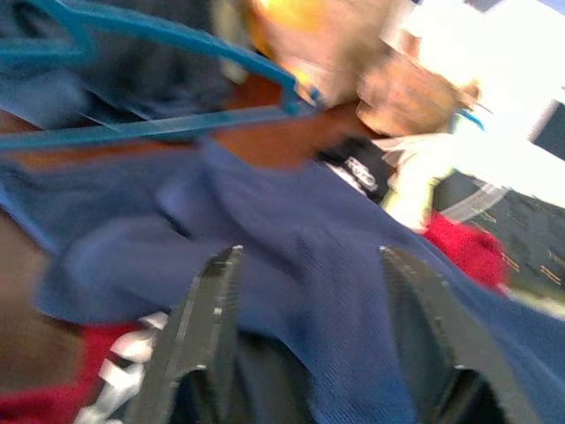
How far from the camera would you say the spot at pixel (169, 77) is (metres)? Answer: 0.323 m
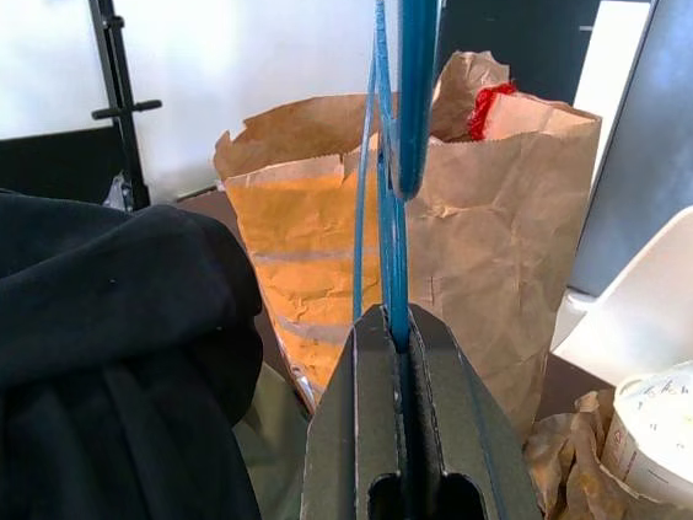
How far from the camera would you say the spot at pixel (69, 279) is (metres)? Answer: 0.279 m
